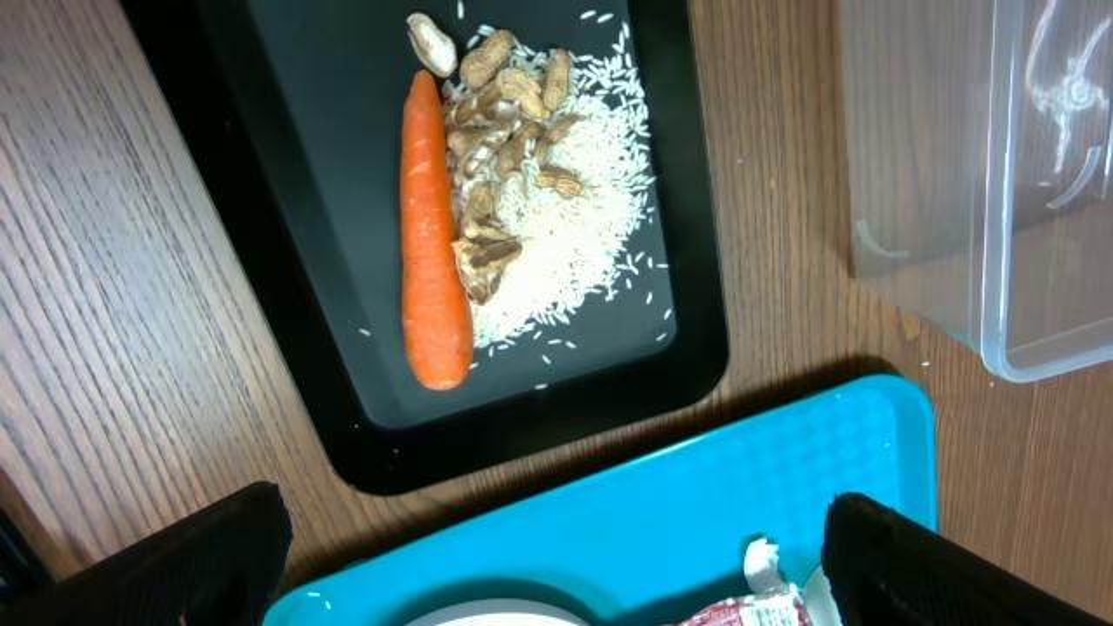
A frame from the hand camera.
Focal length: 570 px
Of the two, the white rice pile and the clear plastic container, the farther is the white rice pile.
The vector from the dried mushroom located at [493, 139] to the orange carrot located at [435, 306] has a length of 74 millimetres.
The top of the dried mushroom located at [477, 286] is 31 millimetres above the table.
